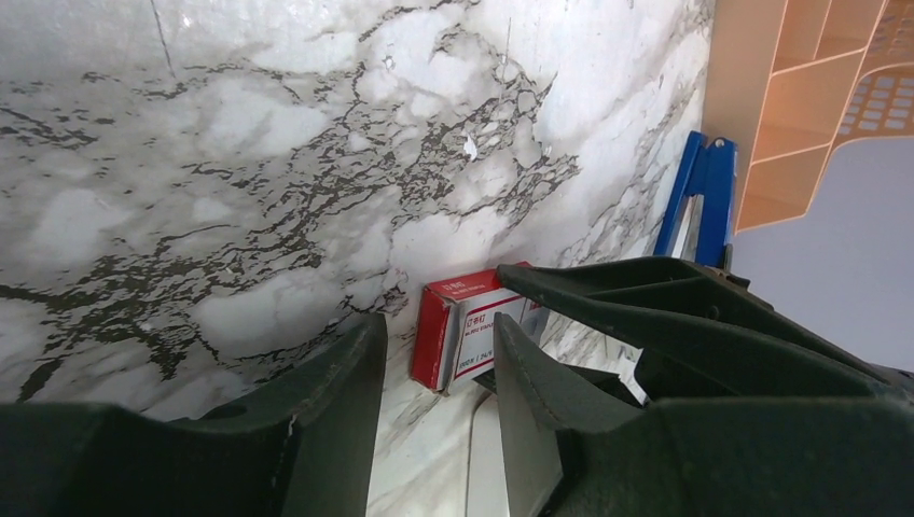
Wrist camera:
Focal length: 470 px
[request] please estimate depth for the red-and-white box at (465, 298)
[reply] approx. 16 centimeters
